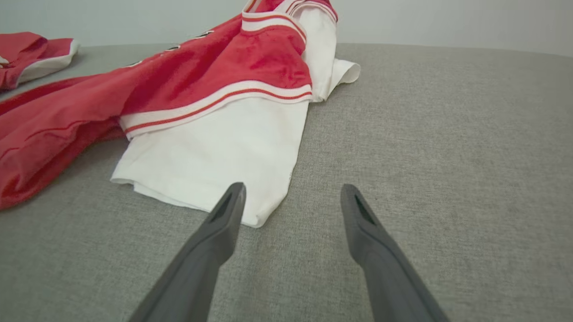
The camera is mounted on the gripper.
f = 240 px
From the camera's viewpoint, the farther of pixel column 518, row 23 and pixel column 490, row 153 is pixel column 518, row 23.
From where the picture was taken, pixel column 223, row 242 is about 8.1 cm away.
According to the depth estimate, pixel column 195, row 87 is 20.5 cm from the camera.
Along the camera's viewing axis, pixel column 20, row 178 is 16.4 cm out.
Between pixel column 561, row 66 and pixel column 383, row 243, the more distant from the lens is pixel column 561, row 66.
